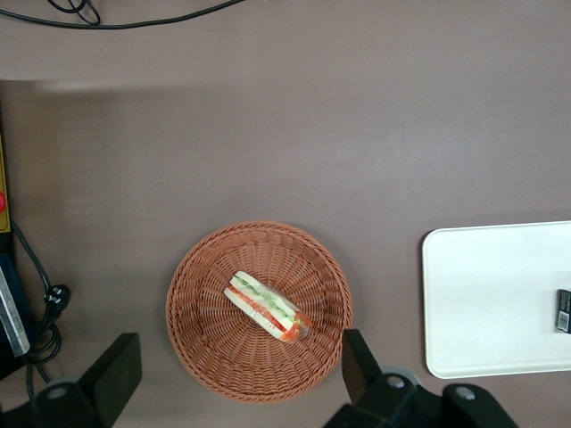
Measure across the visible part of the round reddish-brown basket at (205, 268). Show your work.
True span ≈ 28.9 cm
Opposite edges: (231, 398), (285, 224)
Span in the image = √((285 - 231)² + (398 - 224)²) = 182 px
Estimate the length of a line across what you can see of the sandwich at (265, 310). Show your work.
True span ≈ 5.2 cm
Opposite edges: (256, 322), (279, 294)
Span in the image = √((279 - 256)² + (322 - 294)²) = 36 px
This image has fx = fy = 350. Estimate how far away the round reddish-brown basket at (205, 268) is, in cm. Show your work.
Distance = focal length × true span / span in the image = 350 × 28.9 / 182 = 55.6 cm
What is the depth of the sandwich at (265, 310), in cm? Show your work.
Distance = focal length × true span / span in the image = 350 × 5.2 / 36 = 50.6 cm
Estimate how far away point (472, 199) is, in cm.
59.6
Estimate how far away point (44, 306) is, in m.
0.589
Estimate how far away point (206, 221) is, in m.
0.589
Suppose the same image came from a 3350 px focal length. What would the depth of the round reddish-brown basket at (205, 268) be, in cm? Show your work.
Distance = focal length × true span / span in the image = 3350 × 28.9 / 182 = 532.0 cm
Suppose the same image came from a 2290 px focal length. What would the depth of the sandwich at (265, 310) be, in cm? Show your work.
Distance = focal length × true span / span in the image = 2290 × 5.2 / 36 = 330.8 cm
